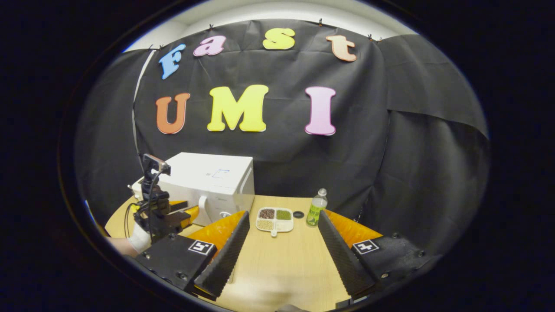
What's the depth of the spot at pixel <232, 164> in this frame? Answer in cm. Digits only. 55.9
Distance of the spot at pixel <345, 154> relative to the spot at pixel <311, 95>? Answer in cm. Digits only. 42.2
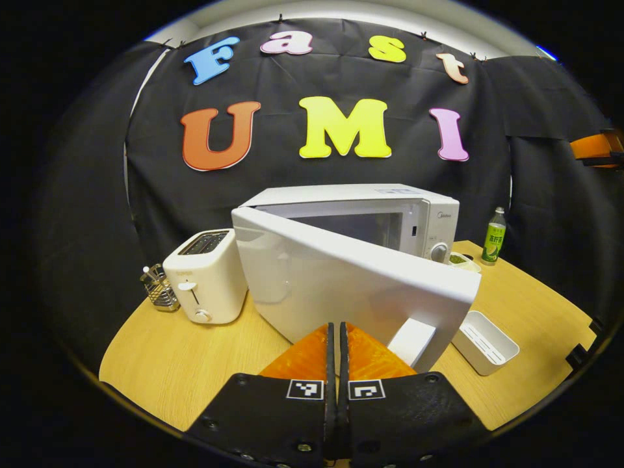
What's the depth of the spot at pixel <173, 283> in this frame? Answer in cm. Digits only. 31.9
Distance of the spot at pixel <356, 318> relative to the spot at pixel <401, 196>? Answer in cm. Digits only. 28.8
